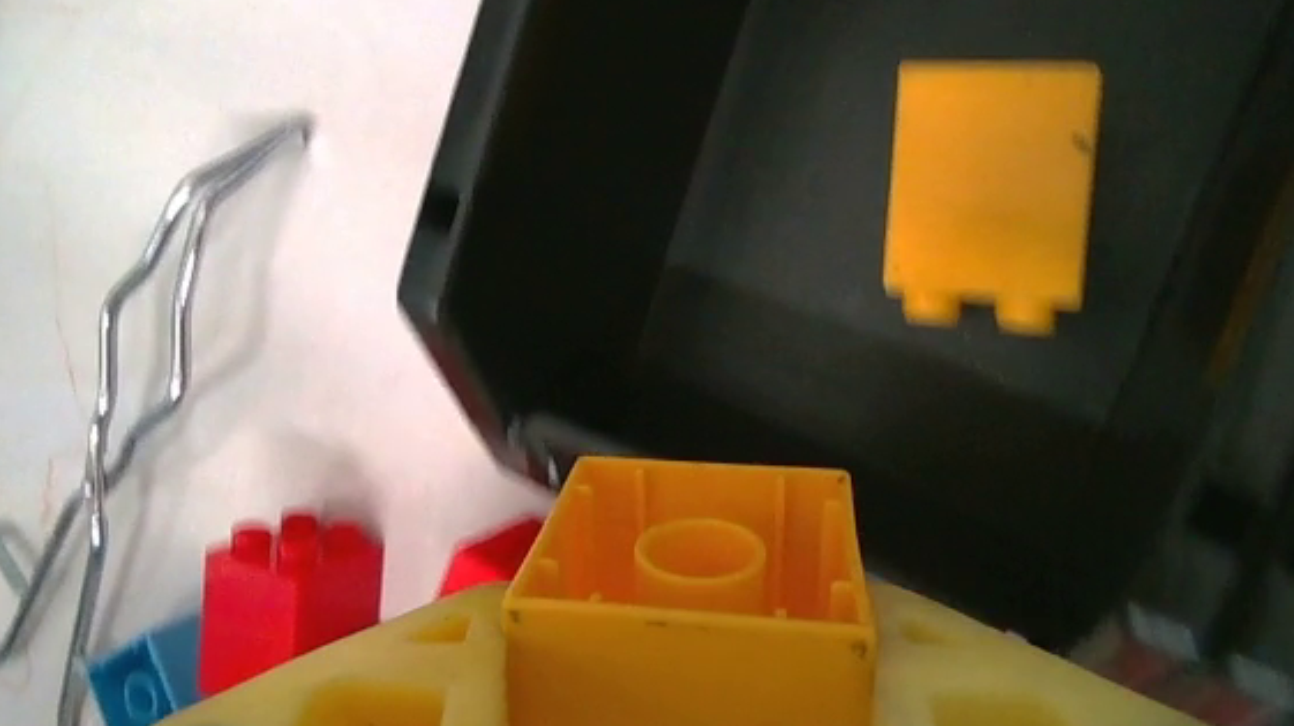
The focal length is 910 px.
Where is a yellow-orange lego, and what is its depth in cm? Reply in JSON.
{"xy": [995, 139], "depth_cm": 15.0}
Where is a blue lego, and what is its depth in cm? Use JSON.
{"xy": [144, 681], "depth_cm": 25.2}
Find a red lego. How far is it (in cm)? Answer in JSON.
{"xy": [294, 591], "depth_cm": 21.9}
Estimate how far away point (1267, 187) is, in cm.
12.3
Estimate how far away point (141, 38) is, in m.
0.277
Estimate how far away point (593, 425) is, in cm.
17.8
